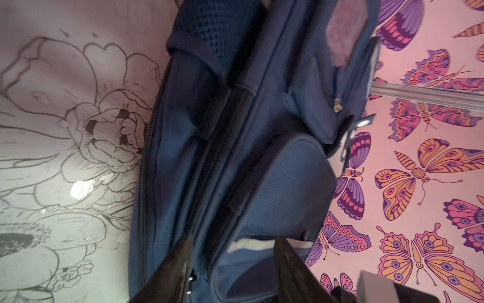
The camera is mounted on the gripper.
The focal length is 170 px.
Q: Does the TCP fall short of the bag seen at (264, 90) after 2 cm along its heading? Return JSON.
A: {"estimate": true}
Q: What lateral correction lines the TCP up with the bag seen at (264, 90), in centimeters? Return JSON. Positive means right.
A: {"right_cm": 2.0}
